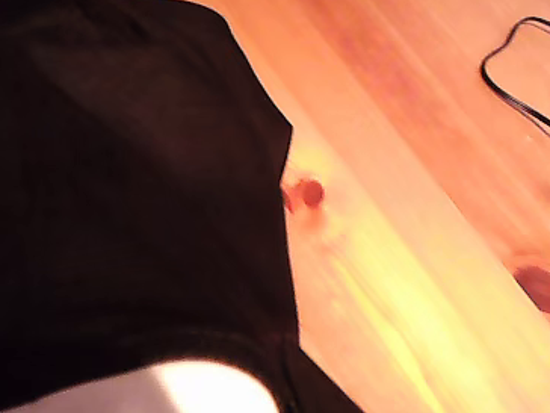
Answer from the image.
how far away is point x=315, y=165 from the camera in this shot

Around 35.9 centimetres.

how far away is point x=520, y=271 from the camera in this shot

Around 37.6 centimetres.

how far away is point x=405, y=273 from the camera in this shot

Around 34.6 centimetres.

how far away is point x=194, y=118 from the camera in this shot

Around 30.2 centimetres.

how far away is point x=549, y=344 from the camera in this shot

Around 35.7 centimetres.

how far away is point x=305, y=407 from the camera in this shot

Around 10.0 centimetres.

